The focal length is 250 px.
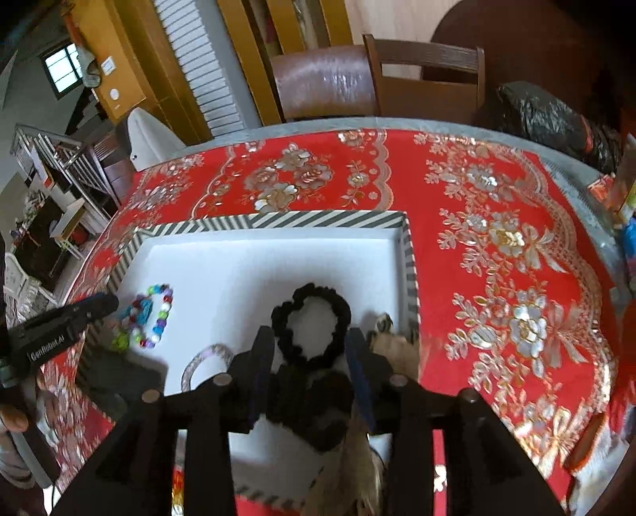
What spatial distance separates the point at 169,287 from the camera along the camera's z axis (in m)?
0.248

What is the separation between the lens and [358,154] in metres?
0.320

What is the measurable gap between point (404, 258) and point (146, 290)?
291 mm

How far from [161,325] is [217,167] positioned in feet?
0.997

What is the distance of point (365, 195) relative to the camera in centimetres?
26.7

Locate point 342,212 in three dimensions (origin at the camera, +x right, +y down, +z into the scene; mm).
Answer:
(30, -51, 206)

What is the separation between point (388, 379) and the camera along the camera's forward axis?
0.078 meters

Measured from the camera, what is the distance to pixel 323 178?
11.85 inches

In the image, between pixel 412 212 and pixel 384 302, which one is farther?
pixel 412 212

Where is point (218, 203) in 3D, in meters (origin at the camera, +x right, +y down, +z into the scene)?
(-0.128, -0.098, 0.324)

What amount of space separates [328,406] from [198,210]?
31.2 centimetres

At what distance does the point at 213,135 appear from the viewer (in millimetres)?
983

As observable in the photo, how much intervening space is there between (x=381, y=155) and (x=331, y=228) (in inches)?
6.83

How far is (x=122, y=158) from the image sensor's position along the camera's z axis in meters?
0.746

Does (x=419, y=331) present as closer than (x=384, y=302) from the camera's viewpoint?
Yes

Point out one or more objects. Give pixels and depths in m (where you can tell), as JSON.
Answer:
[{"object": "black scrunchie", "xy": [312, 332], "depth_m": 0.188}, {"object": "dark furry hair tie", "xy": [314, 405]}]

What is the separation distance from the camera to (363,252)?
0.219 metres

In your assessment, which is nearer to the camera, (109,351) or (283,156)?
(109,351)
